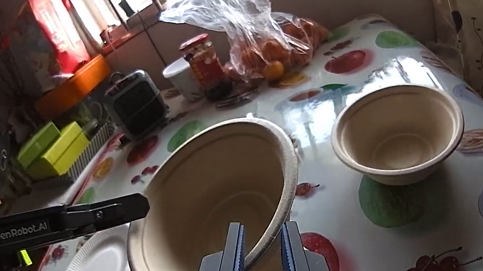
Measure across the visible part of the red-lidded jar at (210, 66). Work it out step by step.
Real size ≈ 5.6 cm
Edge pixels: (194, 74), (220, 62)
Size in pixels = √((220 − 194)² + (74 − 62)²) = 29 px
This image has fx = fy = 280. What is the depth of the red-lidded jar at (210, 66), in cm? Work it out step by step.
Distance = focal length × real size / size in pixels = 280 × 5.6 / 29 = 54.1 cm
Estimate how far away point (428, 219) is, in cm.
20.3
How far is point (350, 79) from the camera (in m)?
0.422
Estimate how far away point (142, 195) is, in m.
0.181
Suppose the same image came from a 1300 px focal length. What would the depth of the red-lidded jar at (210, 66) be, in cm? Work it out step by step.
Distance = focal length × real size / size in pixels = 1300 × 5.6 / 29 = 251.0 cm
